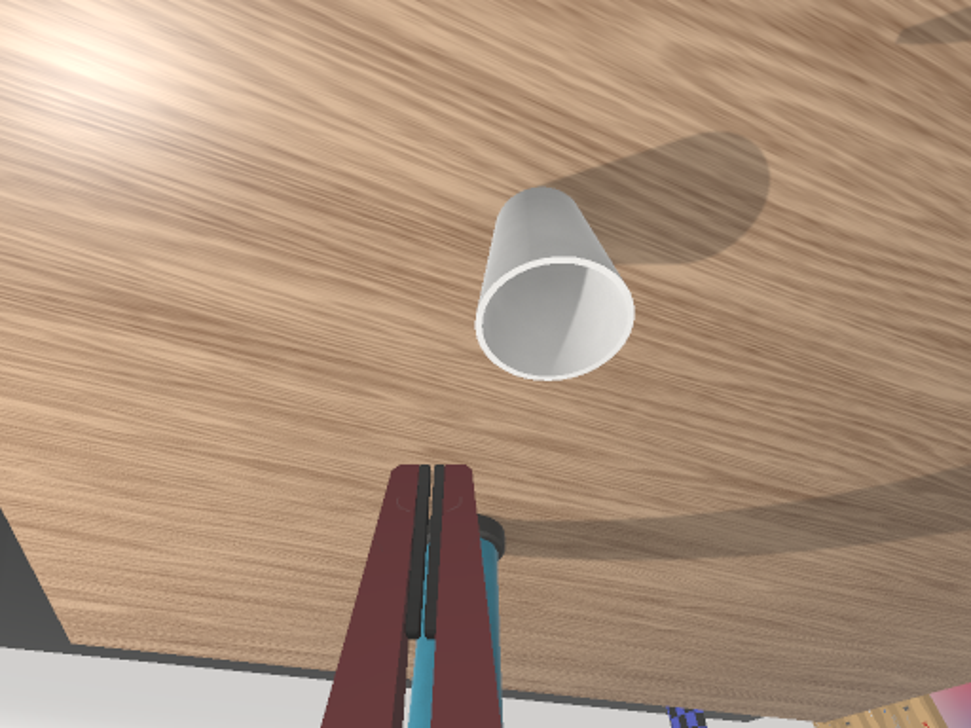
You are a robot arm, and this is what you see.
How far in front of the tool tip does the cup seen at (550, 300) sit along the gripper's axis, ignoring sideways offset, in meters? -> 0.154 meters
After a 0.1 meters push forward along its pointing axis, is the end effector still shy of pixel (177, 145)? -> yes
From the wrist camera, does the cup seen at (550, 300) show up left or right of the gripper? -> right
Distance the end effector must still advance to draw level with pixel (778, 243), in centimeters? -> 18.7 centimeters
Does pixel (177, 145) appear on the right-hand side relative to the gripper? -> no
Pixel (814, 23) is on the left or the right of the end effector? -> right
